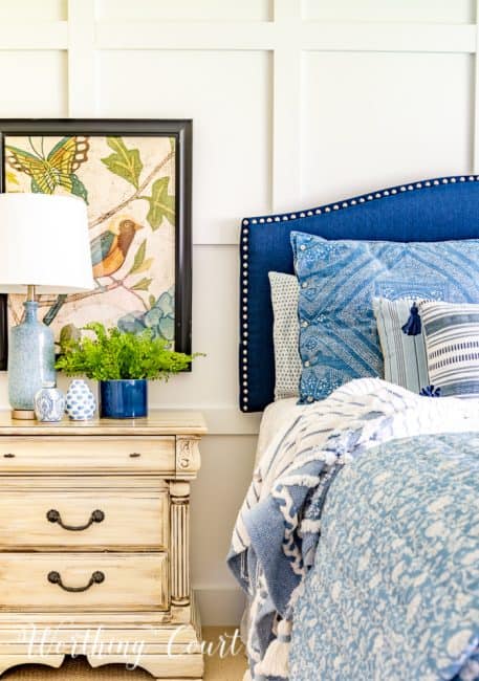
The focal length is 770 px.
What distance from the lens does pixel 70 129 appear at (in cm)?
259

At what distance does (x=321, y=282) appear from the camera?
2.33 metres

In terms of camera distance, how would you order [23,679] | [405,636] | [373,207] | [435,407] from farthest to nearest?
[373,207] → [23,679] → [435,407] → [405,636]

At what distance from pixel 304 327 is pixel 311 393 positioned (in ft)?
0.68

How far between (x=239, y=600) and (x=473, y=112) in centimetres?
184

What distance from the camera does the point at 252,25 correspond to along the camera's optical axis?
2598 millimetres

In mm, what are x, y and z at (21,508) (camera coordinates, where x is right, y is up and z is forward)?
(-602, -465, 2137)

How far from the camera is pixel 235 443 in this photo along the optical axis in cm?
263

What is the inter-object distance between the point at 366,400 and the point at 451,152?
1600 millimetres

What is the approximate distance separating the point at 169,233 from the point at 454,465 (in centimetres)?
181

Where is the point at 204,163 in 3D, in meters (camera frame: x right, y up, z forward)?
(-0.12, 0.60, 2.63)

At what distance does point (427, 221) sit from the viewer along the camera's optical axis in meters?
2.54

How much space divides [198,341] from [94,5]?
1.18 metres

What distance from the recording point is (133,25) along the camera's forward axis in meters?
2.61

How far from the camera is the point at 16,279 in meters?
2.20

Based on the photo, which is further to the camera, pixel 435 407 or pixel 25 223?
pixel 25 223

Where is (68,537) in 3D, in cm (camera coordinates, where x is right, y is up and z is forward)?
(-47, -55, 214)

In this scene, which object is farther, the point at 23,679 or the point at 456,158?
the point at 456,158

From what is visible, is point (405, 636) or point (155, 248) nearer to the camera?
point (405, 636)

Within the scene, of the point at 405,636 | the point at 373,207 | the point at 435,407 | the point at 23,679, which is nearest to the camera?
the point at 405,636

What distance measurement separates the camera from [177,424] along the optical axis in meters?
2.17

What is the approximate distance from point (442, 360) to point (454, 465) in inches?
41.6

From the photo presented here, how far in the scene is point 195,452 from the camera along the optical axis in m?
2.16
